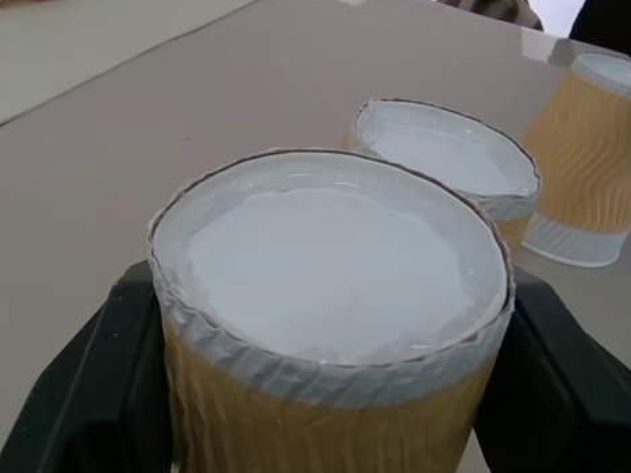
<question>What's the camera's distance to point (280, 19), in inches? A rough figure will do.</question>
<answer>Its depth is about 20 in.</answer>
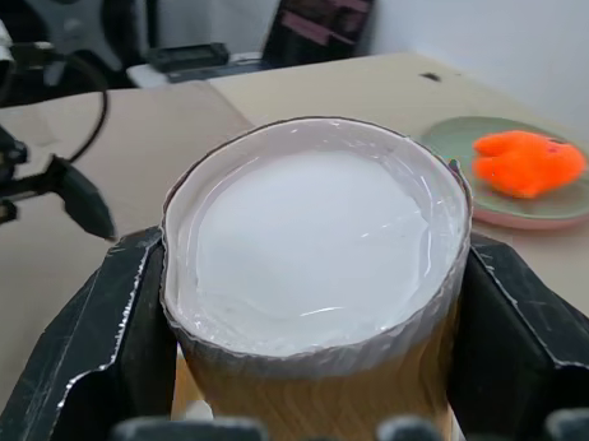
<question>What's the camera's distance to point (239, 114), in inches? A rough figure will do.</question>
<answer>Its depth is about 26 in.</answer>
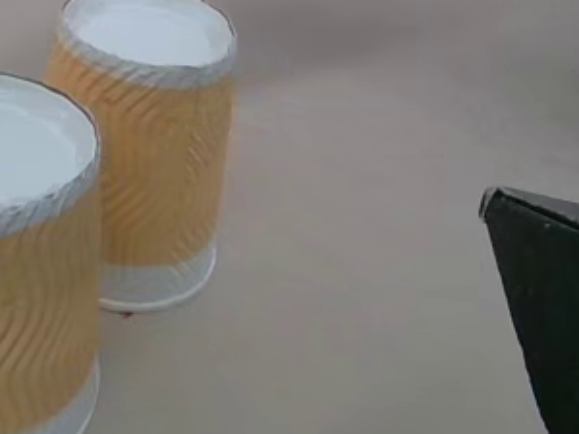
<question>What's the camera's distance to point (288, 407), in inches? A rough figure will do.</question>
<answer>Its depth is about 9 in.</answer>
